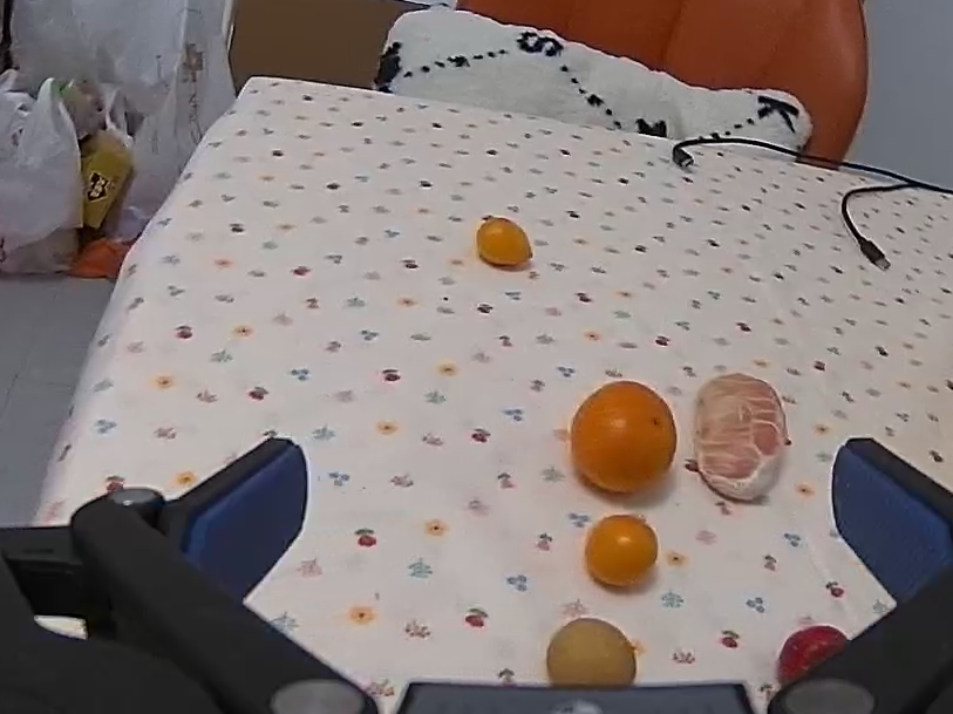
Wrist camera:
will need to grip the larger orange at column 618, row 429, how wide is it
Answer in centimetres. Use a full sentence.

The breadth of the larger orange at column 618, row 429 is about 4 cm.

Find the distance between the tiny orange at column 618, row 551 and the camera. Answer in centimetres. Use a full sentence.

From the lens, the tiny orange at column 618, row 551 is about 28 cm away.

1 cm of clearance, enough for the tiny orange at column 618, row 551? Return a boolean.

false

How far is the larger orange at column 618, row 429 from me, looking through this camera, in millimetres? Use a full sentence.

The estimated depth of the larger orange at column 618, row 429 from the camera is 314 mm.

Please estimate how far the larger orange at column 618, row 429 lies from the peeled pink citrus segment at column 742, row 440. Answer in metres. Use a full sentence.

The estimated distance from the peeled pink citrus segment at column 742, row 440 to the larger orange at column 618, row 429 is 0.07 m.

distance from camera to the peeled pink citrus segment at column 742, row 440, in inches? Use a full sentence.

The peeled pink citrus segment at column 742, row 440 appears at a camera distance of 14 in.

